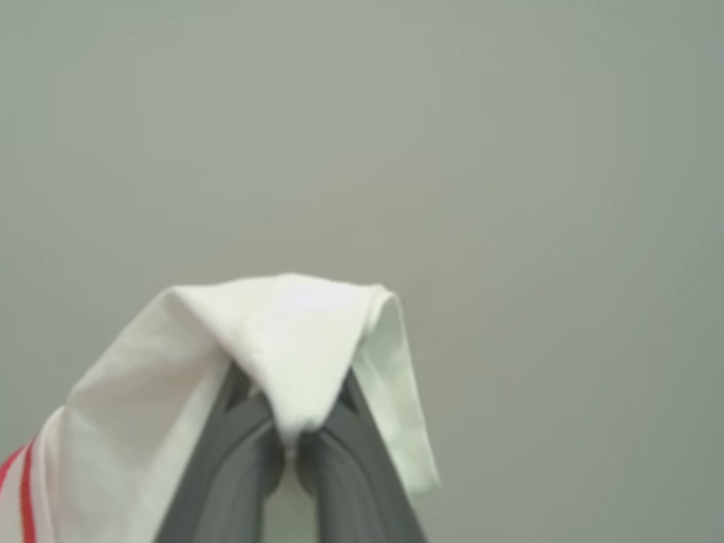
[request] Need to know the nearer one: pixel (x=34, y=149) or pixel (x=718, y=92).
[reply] Pixel (x=718, y=92).
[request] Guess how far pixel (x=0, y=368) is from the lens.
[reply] About 675 millimetres.
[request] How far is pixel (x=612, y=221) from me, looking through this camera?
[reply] About 466 millimetres.
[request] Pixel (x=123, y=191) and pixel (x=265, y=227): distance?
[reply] About 165 millimetres.
